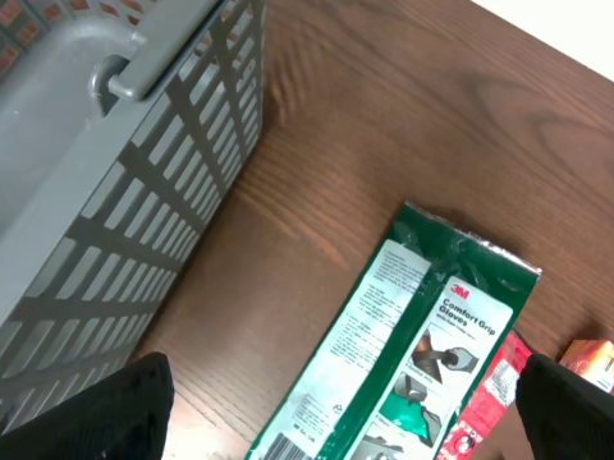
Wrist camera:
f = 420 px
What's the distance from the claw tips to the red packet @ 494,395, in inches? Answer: 12.3
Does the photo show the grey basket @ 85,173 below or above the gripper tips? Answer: above
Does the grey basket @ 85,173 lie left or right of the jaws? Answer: left
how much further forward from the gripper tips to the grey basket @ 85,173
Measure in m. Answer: 0.083
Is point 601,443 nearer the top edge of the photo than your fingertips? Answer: no
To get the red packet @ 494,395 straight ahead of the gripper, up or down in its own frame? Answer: down
